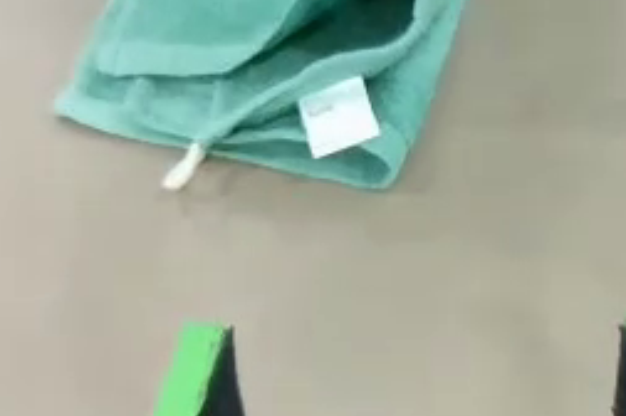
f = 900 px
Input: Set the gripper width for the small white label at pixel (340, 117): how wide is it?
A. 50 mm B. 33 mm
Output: B
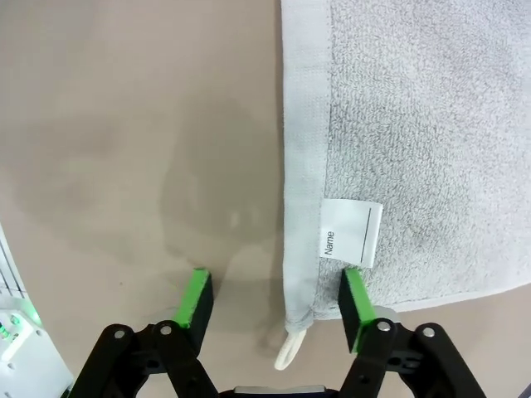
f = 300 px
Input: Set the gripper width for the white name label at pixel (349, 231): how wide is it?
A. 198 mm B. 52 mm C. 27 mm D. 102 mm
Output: C
